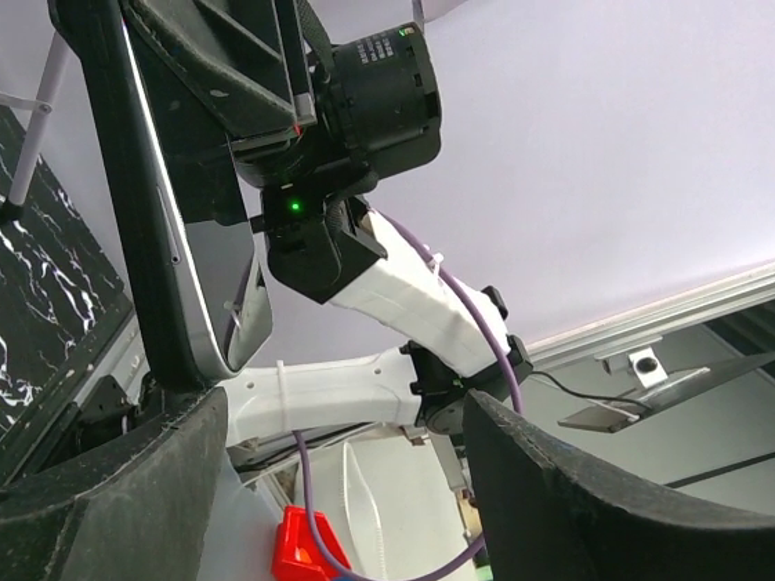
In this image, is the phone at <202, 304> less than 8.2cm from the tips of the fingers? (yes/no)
Yes.
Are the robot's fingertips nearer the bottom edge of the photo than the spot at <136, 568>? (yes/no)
No.
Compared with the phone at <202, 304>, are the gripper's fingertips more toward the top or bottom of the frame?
Bottom.
